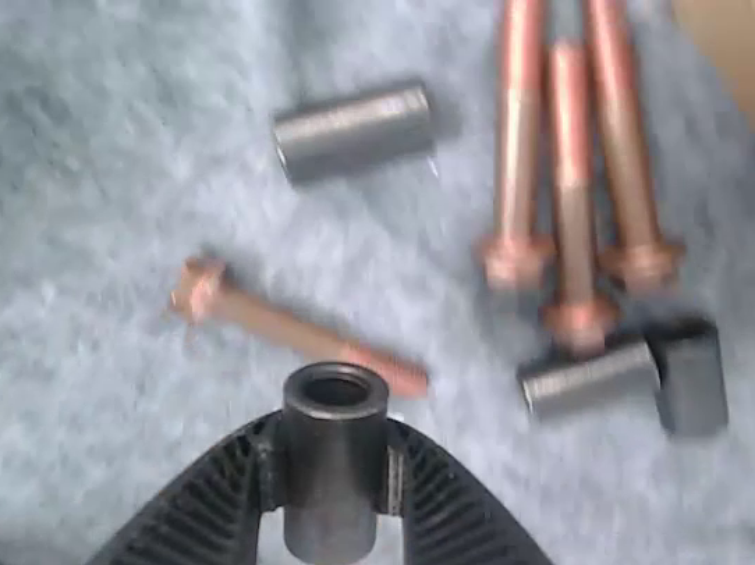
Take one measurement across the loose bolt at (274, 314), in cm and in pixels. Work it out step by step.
Physical span: about 7.6 cm
Edge pixels: (179, 282), (424, 366)
Span in the image = sqrt((424 - 179)^2 + (366 - 282)^2) = 259 px
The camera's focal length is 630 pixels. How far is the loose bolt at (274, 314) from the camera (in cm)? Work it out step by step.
Distance from the camera = focal length * physical span / span in the image = 630 * 7.6 / 259 = 18.5 cm
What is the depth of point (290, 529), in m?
0.122
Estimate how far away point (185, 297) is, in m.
0.180
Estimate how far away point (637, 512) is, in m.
0.214
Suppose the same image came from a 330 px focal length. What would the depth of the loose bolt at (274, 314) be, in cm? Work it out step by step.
Distance from the camera = focal length * physical span / span in the image = 330 * 7.6 / 259 = 9.7 cm
